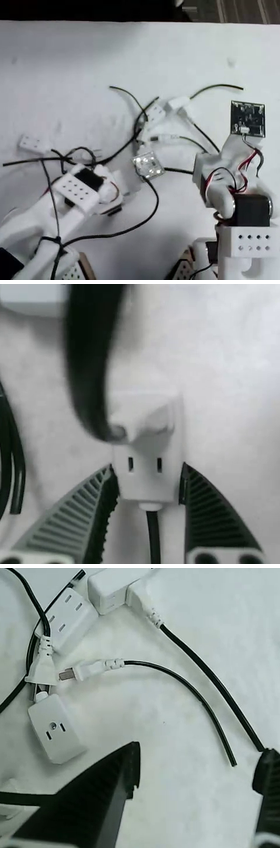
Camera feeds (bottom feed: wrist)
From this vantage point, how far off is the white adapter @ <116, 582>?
about 23.9 cm
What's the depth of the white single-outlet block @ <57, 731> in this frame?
about 23.4 cm
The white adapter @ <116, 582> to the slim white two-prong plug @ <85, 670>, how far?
about 7.2 cm
